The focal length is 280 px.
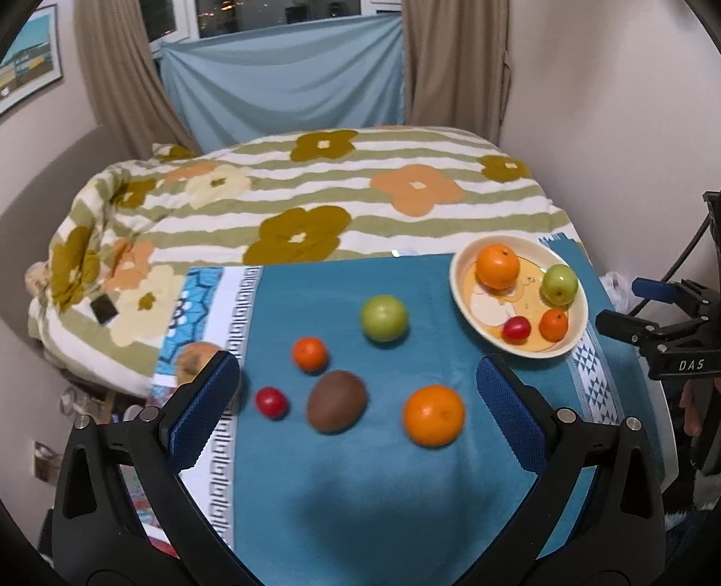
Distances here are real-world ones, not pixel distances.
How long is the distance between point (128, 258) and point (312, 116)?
1.15m

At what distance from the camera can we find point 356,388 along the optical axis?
0.827 feet

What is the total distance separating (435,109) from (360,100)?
40.0 cm

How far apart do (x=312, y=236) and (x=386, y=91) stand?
1089mm

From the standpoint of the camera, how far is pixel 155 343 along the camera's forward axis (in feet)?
1.67

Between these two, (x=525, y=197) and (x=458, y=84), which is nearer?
(x=525, y=197)

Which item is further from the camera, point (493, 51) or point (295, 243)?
point (493, 51)

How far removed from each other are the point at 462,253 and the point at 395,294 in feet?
0.34

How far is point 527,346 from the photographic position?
289 millimetres

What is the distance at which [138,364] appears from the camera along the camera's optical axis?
0.48m

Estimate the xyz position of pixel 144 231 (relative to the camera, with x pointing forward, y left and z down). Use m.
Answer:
(0.774, 0.771, -0.204)

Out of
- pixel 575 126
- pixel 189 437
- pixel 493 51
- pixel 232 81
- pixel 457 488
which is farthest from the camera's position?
pixel 232 81

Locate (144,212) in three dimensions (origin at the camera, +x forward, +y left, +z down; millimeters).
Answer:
(794, 805, -285)

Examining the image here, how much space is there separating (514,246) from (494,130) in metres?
1.22

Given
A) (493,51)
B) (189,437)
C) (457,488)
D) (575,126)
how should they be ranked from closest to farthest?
(189,437), (457,488), (575,126), (493,51)

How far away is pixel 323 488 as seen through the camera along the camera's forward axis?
21.8cm

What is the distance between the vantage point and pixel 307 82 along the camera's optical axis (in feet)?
3.73

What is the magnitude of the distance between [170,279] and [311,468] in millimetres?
654

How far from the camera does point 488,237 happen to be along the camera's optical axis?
1.202 feet

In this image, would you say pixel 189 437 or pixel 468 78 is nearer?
pixel 189 437

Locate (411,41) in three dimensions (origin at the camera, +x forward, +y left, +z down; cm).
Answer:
(92.4, -24.5, -117.7)

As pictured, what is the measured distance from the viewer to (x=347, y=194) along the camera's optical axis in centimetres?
80.3

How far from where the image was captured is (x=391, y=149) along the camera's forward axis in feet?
3.18
